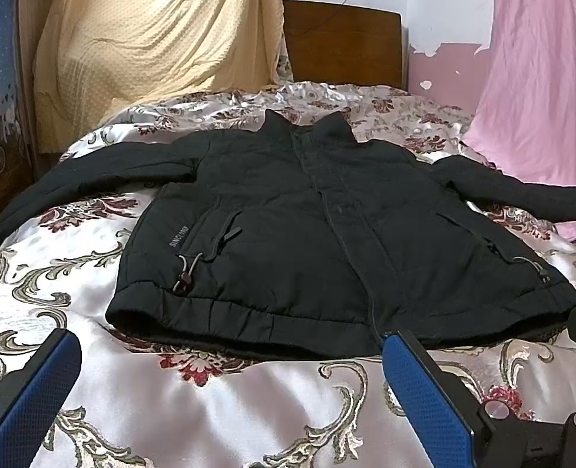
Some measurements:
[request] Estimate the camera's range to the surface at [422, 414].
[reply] About 0.085 meters
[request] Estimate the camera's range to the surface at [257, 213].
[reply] About 0.462 meters
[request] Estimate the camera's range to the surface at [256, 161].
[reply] About 0.664 meters
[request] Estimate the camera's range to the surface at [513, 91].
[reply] About 0.941 meters
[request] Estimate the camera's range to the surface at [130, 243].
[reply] About 0.353 meters
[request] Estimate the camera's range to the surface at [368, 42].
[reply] About 1.857 meters
